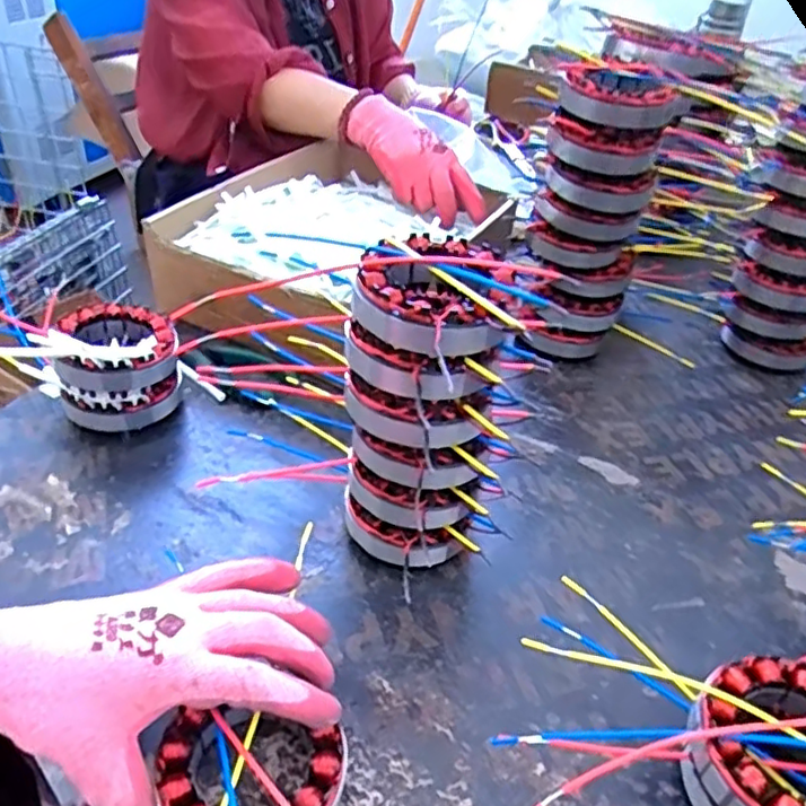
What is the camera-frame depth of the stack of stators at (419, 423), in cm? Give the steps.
Opposite edges: (436, 239), (404, 569)
Real size across the view ≈ 19.8 cm
Apparent size = √((436 − 404)² + (569 − 239)²) = 332 px
Focal length ≈ 700 px
Depth = focal length × real size / apparent size = 700 × 19.8 / 332 = 41.7 cm
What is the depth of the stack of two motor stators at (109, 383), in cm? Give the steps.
Opposite edges: (115, 303), (115, 433)
Real size across the view ≈ 10.0 cm
Apparent size = 433 − 303 = 130 px
Depth = focal length × real size / apparent size = 700 × 10.0 / 130 = 53.8 cm
